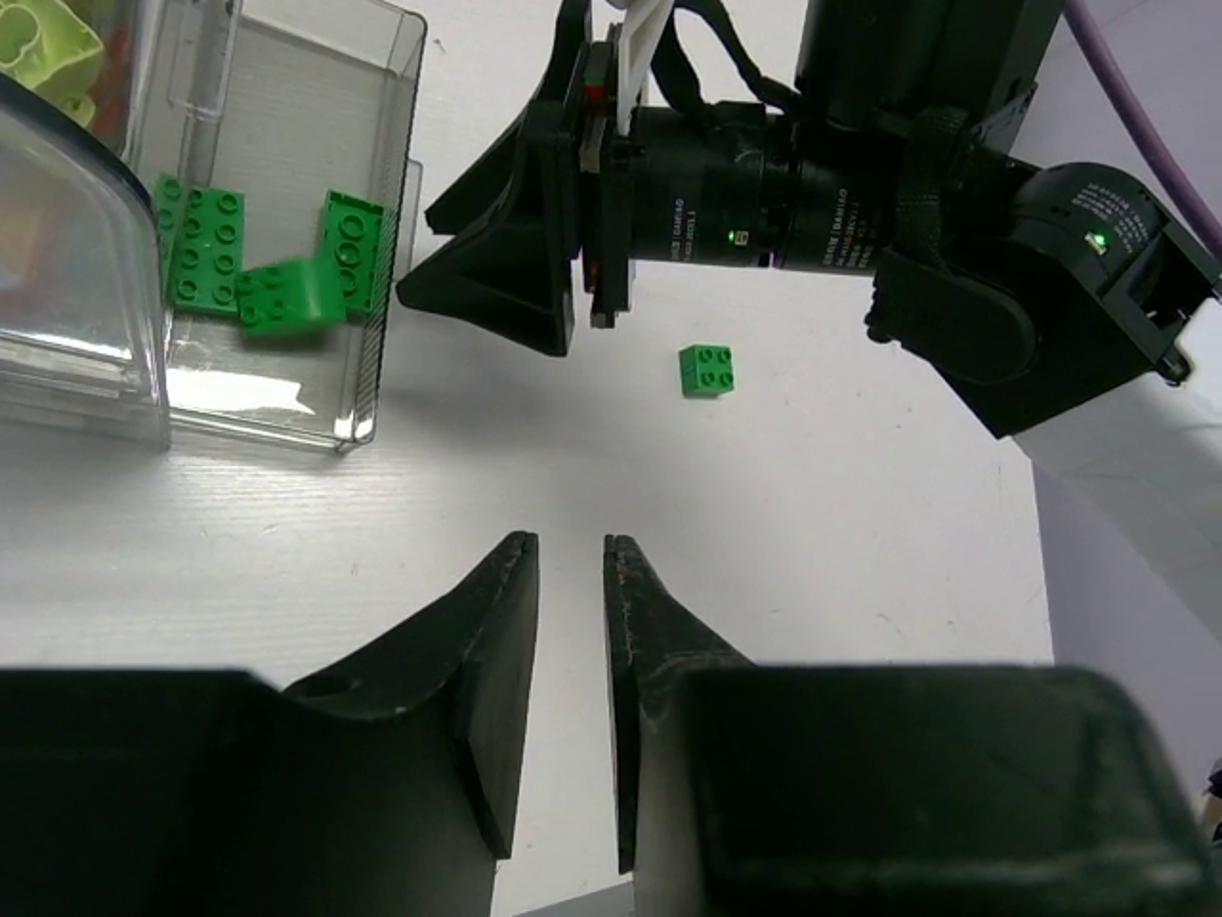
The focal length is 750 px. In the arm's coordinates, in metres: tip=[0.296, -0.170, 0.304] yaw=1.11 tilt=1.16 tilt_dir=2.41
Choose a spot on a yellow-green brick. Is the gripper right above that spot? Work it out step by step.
Yellow-green brick: pixel (48, 39)
Going straight down, the gripper lands at: (299, 588)
Gap right in the picture ~ -0.118 m
Gap up in the picture ~ 0.170 m
Picture right, in the arm's axes = (cos(yaw), sin(yaw)) = (cos(1.11), sin(1.11)) = (0.445, 0.896)
Picture up, in the arm's axes = (-sin(yaw), cos(yaw)) = (-0.896, 0.445)
Move = gap right * picture right + gap up * picture up = -0.118 * (0.445, 0.896) + 0.170 * (-0.896, 0.445) = (-0.205, -0.030) m
New position = tip + move = (0.296, -0.170) + (-0.205, -0.030) = (0.091, -0.200) m
Distance to move = sqrt((-0.205)**2 + (-0.030)**2) = 0.207 m
Lined up (within 0.02 m)? 0.207 >= 0.02, so no
